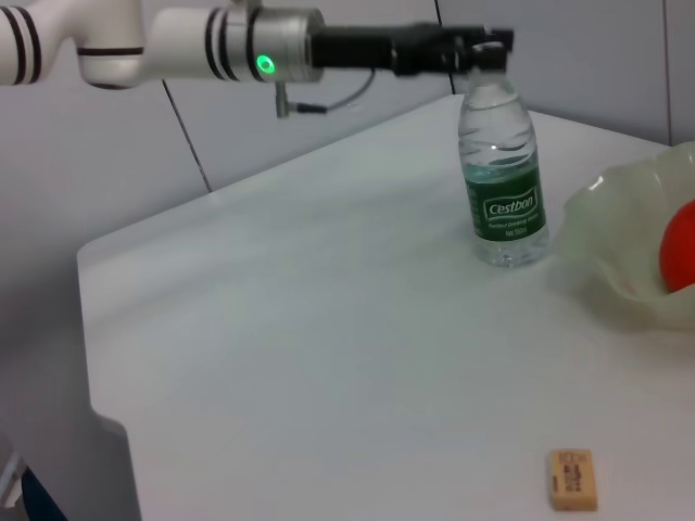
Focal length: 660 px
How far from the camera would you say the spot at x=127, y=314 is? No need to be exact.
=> around 67 centimetres
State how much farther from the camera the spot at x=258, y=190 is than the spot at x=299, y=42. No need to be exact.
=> around 37 centimetres
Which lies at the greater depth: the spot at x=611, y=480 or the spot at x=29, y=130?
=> the spot at x=29, y=130
